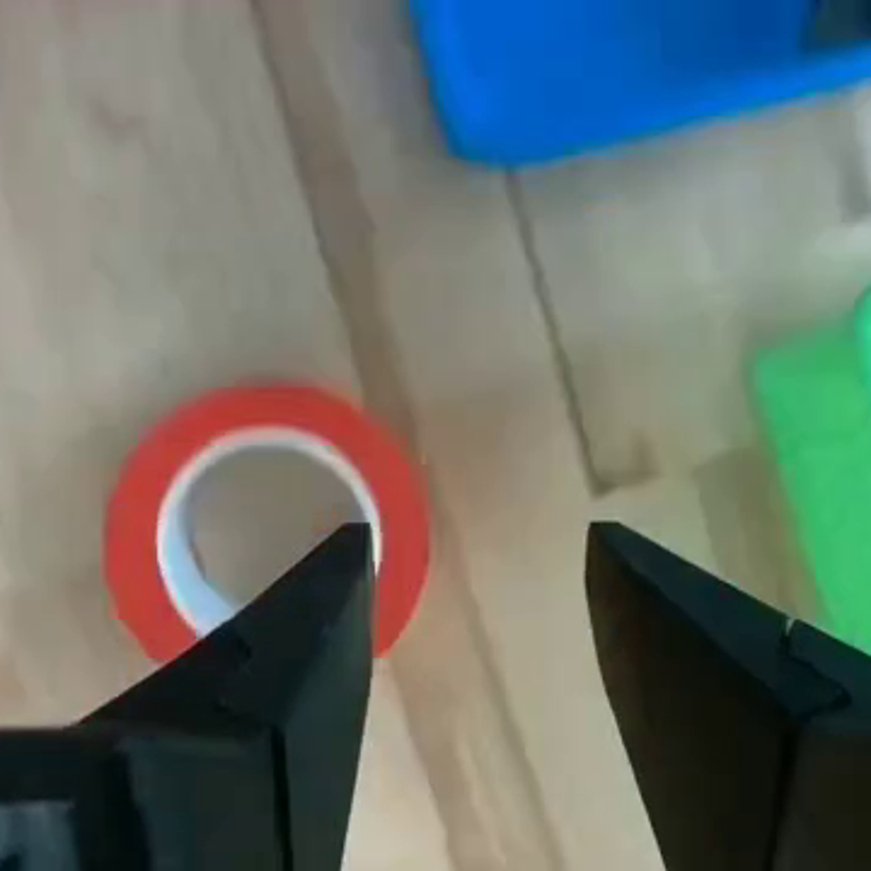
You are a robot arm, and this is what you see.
tip-to-red tape roll at (279, 414) offset: left 0.039 metres / up 0.004 metres / forward 0.050 metres
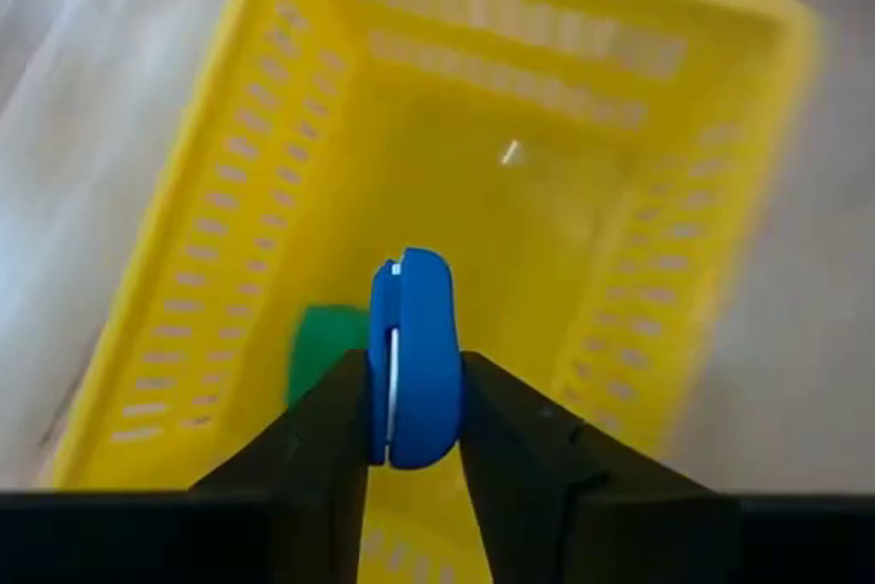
tip-to-yellow basket at (516, 116) offset: right 0.036 metres / up 0.044 metres / forward 0.077 metres
